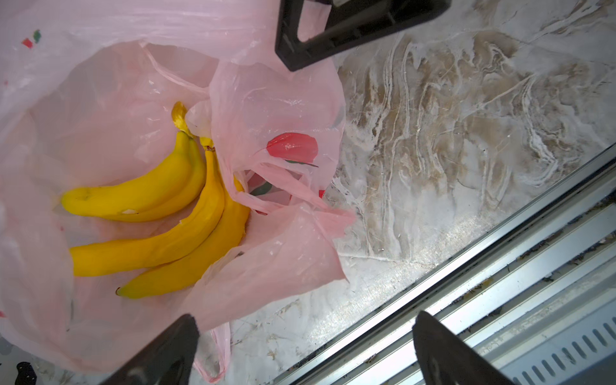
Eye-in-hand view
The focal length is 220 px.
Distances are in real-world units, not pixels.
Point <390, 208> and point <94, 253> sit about 315mm from each other.
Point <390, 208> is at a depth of 256mm.
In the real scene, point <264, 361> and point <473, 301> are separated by 254mm, point to point.
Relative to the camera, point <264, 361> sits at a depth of 265mm.
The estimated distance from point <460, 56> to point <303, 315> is 338mm.
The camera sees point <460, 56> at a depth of 256mm.
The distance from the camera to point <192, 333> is 89mm.
